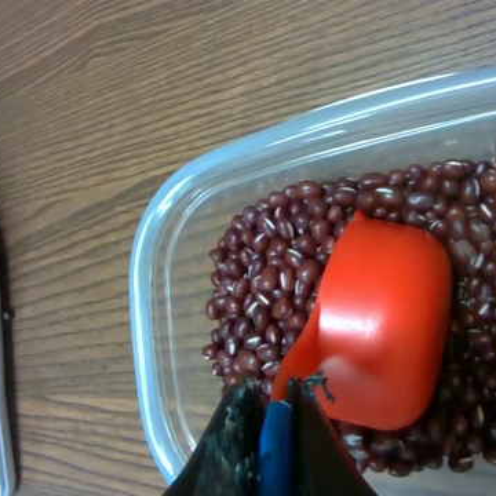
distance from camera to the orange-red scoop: 126 mm
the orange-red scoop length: 61 mm
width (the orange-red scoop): 39 mm
